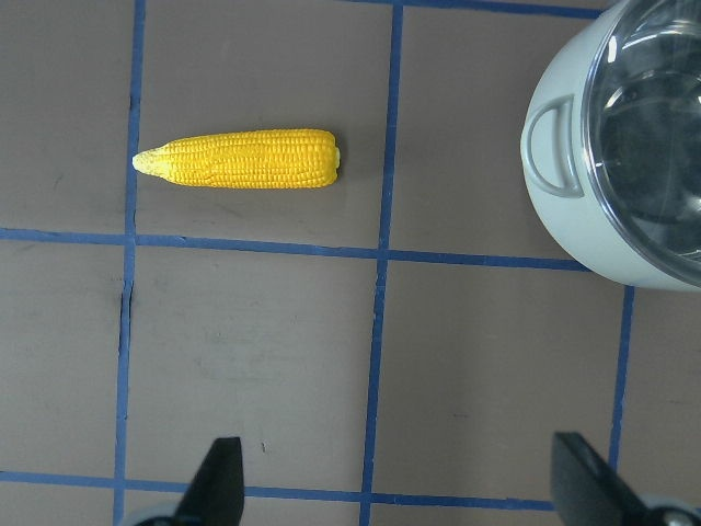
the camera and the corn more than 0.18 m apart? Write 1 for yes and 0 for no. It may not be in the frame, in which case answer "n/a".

1

